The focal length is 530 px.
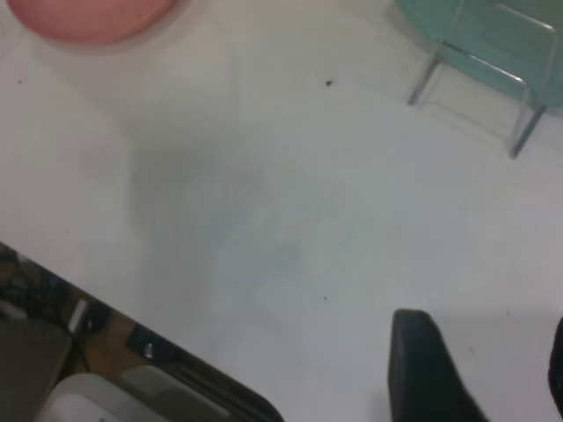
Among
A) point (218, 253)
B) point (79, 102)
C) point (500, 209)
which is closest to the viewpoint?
point (500, 209)

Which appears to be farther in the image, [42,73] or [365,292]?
[42,73]

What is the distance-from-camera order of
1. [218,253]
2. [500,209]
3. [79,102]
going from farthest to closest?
[79,102] > [218,253] > [500,209]

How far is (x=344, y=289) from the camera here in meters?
0.400

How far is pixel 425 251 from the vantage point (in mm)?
392

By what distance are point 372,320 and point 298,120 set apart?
6.64 inches

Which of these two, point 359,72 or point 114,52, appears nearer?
point 359,72

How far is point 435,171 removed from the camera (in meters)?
0.403

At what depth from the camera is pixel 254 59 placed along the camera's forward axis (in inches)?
18.00

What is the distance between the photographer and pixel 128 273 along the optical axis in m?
0.443

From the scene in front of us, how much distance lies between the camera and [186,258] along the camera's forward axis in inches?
17.09

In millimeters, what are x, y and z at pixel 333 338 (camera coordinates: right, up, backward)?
(42, -90, -395)

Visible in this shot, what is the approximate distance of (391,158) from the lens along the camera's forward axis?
1.352 ft

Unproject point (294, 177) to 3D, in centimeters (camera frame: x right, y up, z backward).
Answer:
(1.4, 3.1, -42.7)

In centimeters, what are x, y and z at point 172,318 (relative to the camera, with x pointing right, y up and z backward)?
(-8.3, -8.2, -42.7)

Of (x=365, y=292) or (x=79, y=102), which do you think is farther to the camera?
(x=79, y=102)

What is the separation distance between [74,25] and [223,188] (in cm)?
21.5

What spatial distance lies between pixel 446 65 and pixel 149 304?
30.1 cm

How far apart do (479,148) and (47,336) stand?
4.199 feet

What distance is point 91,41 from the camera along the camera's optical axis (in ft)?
1.575

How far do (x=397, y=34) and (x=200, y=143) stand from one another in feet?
0.601

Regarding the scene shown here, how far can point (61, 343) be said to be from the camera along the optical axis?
54.23 inches

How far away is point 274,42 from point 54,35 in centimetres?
20.2
